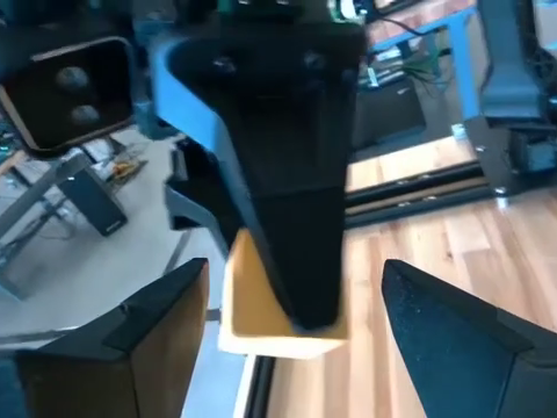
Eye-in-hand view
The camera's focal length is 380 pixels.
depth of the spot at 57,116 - 5.3 inches
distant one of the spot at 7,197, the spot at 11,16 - The spot at 7,197
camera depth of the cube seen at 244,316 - 3.6 inches
